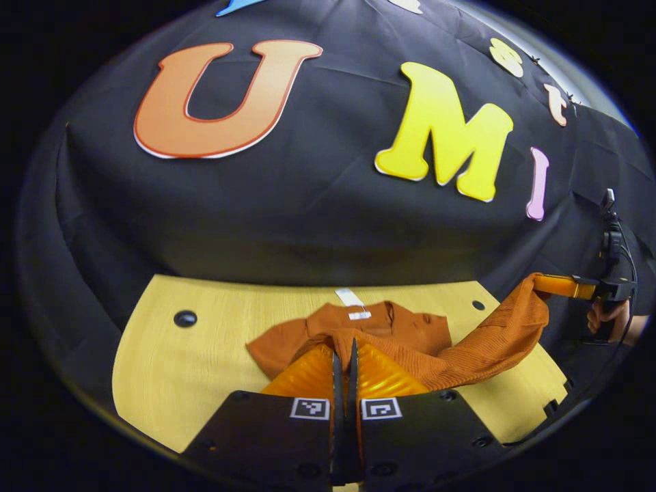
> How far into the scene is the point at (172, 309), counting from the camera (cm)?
40.1 cm
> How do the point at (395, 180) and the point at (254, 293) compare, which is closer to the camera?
The point at (395, 180)
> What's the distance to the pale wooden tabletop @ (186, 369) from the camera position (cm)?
27.3 cm
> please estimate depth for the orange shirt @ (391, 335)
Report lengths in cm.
44.7 cm
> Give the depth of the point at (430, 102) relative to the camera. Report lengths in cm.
33.5 cm
